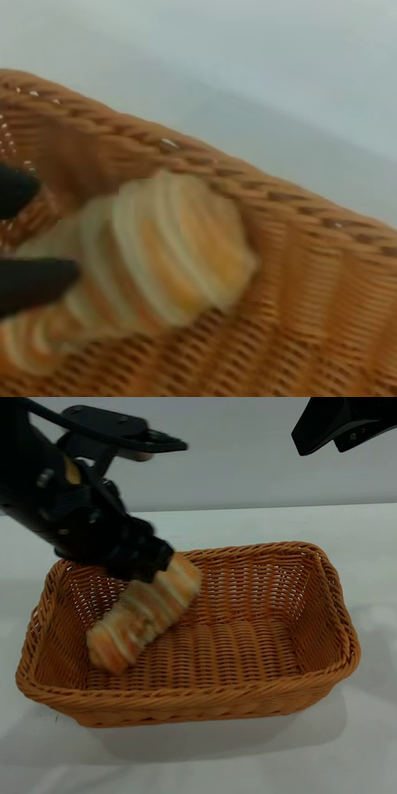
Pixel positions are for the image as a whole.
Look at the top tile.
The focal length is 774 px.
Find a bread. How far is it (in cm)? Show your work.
Position in the image: (153, 261)
Edge pixels: (80, 210), (128, 336)
Apparent size = sqrt((128 - 80)^2 + (336 - 210)^2) = 135 px
Actual size ≈ 5.9 cm
Depth = focal length * actual size / apparent size = 774 * 5.9 / 135 = 33.8 cm
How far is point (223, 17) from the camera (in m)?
0.430
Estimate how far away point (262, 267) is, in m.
0.341
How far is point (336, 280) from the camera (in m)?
0.313
